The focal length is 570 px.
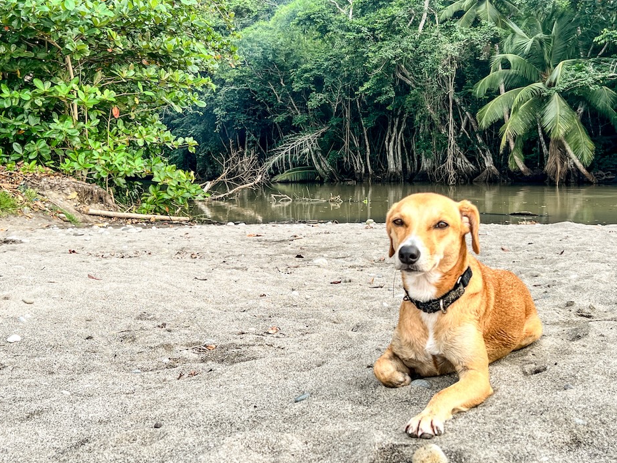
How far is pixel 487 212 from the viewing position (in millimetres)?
13055

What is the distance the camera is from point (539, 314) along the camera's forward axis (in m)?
3.77

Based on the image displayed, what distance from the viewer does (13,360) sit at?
305cm

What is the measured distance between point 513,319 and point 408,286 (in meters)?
0.71

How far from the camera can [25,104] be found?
920 centimetres

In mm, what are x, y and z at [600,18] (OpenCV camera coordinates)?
(11423, -8329, 22239)

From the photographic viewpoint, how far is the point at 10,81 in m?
9.54

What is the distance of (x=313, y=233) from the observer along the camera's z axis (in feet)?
26.4

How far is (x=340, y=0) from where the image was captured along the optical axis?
27811mm

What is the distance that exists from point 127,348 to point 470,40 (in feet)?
76.5

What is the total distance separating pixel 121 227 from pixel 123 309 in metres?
5.29

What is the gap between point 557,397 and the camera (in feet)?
7.49

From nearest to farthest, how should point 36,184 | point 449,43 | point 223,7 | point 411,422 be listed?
point 411,422
point 36,184
point 223,7
point 449,43

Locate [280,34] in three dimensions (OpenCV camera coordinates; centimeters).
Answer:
(-154, -1064, 3062)

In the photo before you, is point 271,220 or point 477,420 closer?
point 477,420

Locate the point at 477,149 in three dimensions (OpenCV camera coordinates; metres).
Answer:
(8.01, -3.88, 27.04)

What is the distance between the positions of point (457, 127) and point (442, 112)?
5.57 feet

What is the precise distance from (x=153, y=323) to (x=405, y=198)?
2.05 m

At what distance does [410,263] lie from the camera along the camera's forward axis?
2270mm

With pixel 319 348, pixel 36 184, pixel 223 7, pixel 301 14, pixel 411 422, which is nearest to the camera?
pixel 411 422

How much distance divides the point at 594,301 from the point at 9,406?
11.8 feet

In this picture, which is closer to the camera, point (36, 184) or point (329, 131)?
point (36, 184)

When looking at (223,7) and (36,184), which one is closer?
(36,184)
